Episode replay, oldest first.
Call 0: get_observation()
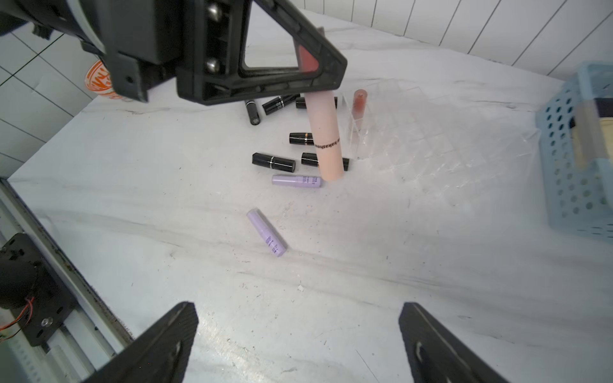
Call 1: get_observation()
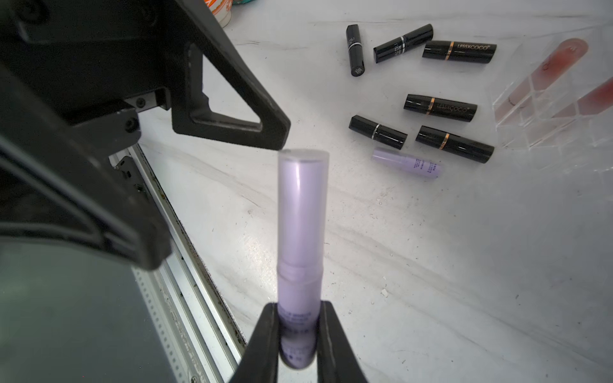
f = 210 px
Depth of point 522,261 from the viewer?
227 mm
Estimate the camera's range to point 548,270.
219 mm
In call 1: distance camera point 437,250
252 mm
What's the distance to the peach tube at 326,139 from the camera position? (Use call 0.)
183 mm
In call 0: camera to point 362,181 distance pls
353 mm
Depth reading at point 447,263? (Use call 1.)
246 mm
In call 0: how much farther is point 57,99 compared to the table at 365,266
203 mm
